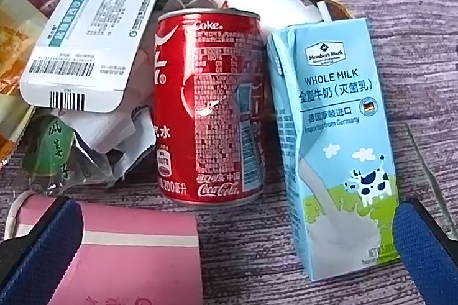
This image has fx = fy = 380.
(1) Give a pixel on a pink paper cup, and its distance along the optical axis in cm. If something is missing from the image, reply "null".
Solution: x=122, y=265, 14.6 centimetres
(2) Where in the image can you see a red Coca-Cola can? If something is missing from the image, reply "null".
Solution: x=209, y=107
